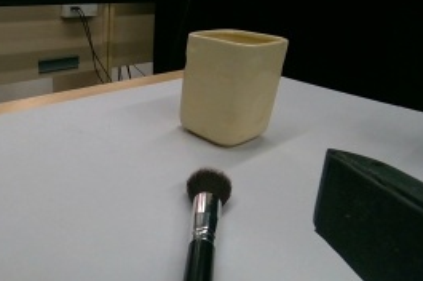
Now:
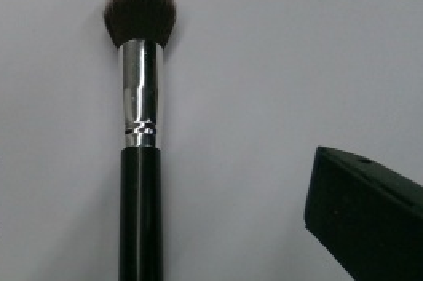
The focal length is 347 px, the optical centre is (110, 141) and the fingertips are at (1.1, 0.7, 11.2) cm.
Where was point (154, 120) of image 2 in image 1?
[213, 229]
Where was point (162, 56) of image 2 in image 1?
[221, 208]
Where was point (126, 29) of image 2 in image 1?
[200, 187]
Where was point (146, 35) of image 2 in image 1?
[212, 191]
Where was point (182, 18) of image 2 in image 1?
[236, 197]
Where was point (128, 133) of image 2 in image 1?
[195, 232]
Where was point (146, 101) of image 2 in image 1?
[209, 219]
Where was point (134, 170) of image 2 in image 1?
[195, 249]
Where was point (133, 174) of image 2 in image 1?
[194, 252]
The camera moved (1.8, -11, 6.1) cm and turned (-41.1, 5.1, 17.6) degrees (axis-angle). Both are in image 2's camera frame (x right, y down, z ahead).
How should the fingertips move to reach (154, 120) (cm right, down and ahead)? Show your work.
Match in image 1: (213, 229)
Lens distortion: small
Corrected for the turn = (213, 229) rotated by (41.1, -5.1, -17.6) degrees = (171, -66)
Disparity in y = -66 - 120 = -186 px
Pixels from centre = -66 - 141 = -207 px
Depth = (focal length * move down - pixels from centre * move ahead) / disparity = (347 * (-11) - (-207) * 6.1) / (-186) = (-3817 - (-1262.7)) / (-186) = -2554.3 / (-186) = 13.7 cm
Right of the camera = (x - centre x) * depth / focal length = (154 - 110) * 13.7 / 347 = 1.7 cm
Down from the camera = (y - centre y) * depth / focal length = (120 - 141) * 13.7 / 347 = -0.8 cm
From the fingertips = (right, down, depth) - fingertips = (1.7, -0.8, 13.7) - (1.1, 0.7, 11.2) = (0.6, -1.5, 2.5) cm
Between the fingers? no
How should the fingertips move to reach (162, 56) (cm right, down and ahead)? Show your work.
Match in image 1: (221, 208)
Lens distortion: small
Corrected for the turn = (221, 208) rotated by (41.1, -5.1, -17.6) degrees = (177, -95)
Disparity in y = -95 - 56 = -151 px
Pixels from centre = -95 - 141 = -236 px
Depth = (focal length * move down - pixels from centre * move ahead) / disparity = (347 * (-11) - (-236) * 6.1) / (-151) = (-3817 - (-1439.6)) / (-151) = -2377.4 / (-151) = 15.7 cm
Right of the camera = (x - centre x) * depth / focal length = (162 - 110) * 15.7 / 347 = 2.4 cm
Down from the camera = (y - centre y) * depth / focal length = (56 - 141) * 15.7 / 347 = -3.8 cm
From the fingertips = (right, down, depth) - fingertips = (2.4, -3.8, 15.7) - (1.1, 0.7, 11.2) = (1.3, -4.5, 4.5) cm
Between the fingers? no
